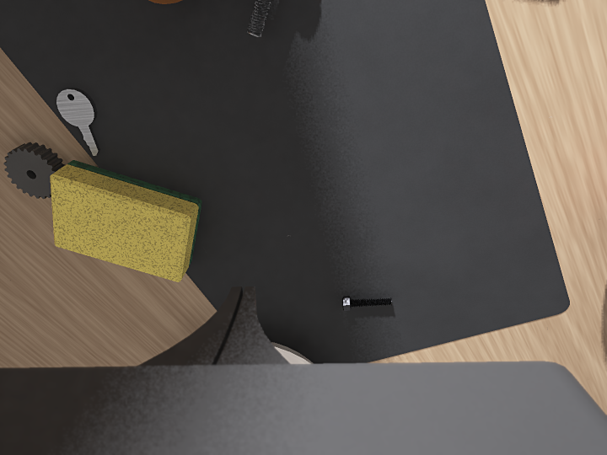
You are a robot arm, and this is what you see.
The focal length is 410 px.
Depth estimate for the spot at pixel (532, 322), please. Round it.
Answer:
30 cm.
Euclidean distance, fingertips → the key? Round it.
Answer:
18 cm.
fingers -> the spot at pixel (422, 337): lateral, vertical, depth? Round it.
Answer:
11 cm right, then 13 cm down, then 14 cm forward.
